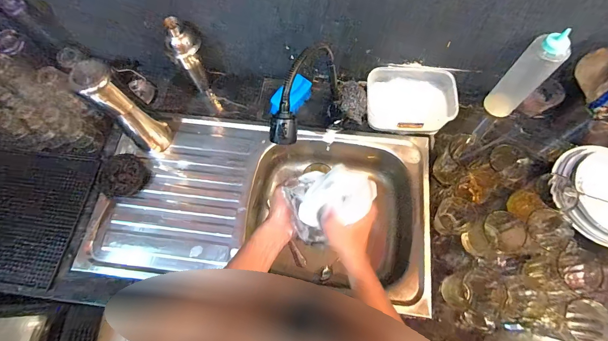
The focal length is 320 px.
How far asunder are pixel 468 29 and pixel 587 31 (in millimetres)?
205

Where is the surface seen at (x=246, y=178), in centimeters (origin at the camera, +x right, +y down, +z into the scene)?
(-13.5, 1.8, 74.7)

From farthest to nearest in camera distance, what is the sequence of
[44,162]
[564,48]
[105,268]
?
[44,162]
[105,268]
[564,48]

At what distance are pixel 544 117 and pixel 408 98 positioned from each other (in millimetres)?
330

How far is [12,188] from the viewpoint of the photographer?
2.466 ft

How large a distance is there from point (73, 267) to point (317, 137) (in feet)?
1.969

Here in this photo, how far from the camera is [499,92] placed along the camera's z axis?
727 mm

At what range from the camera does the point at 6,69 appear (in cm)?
65.0

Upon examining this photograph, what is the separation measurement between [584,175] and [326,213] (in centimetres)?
57.1

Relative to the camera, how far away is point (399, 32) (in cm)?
67.5

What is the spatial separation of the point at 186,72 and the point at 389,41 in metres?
0.494

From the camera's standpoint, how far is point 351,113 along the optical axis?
760 millimetres

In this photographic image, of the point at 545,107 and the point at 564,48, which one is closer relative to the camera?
the point at 564,48

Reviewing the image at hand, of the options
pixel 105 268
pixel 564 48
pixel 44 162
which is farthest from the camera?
pixel 44 162

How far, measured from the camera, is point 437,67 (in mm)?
745

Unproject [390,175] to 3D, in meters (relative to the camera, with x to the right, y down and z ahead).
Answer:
(0.228, 0.015, 0.837)

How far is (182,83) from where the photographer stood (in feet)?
2.672

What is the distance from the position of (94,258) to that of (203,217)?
237 millimetres

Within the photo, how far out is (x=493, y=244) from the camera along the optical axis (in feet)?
2.096

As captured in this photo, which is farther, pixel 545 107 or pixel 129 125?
pixel 545 107

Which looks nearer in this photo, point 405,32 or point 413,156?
point 405,32

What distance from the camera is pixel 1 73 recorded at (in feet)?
2.123

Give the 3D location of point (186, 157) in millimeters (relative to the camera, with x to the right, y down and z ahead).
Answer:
(-290, -31, 785)
